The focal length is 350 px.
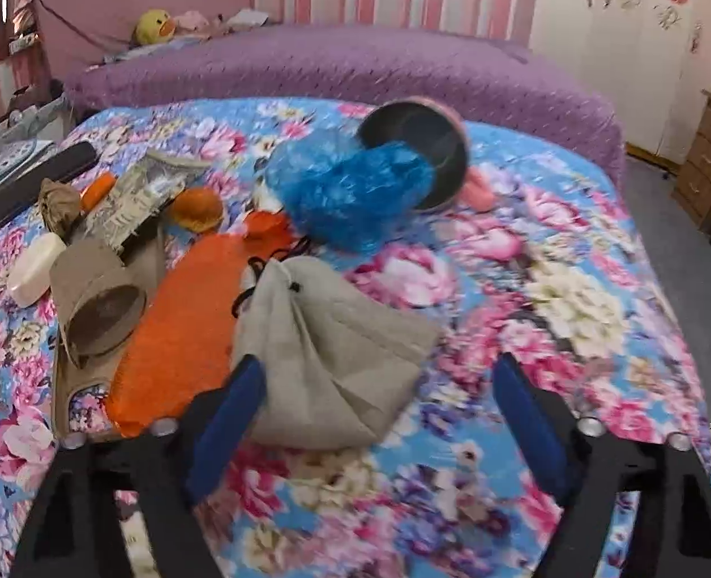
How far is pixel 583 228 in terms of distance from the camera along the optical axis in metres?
0.218

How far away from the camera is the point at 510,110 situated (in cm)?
74.2

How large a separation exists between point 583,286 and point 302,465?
178 mm

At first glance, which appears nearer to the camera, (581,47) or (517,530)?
(517,530)

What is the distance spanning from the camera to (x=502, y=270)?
19.1 centimetres

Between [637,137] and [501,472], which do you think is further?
[637,137]

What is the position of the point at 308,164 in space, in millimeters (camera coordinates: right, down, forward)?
(-27, -69, 184)

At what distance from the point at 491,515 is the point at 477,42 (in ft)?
6.524

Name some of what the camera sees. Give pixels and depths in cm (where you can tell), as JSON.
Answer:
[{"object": "dark pot", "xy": [415, 144]}, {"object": "blue plastic bag", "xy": [352, 195], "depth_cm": 17.1}, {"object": "orange net bag", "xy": [177, 331]}, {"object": "grey cloth bag", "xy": [330, 360], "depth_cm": 13.6}]

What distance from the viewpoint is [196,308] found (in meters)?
0.161

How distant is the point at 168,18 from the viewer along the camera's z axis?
130.7cm

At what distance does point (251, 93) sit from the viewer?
0.857 metres

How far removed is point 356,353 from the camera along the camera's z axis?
0.138 meters

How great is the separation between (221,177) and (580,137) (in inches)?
35.35

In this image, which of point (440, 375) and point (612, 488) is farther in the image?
point (440, 375)

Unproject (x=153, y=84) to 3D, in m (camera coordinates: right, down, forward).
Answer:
(-0.696, -0.665, 0.879)

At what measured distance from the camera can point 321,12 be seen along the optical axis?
2.153 metres

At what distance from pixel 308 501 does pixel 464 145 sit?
0.204m
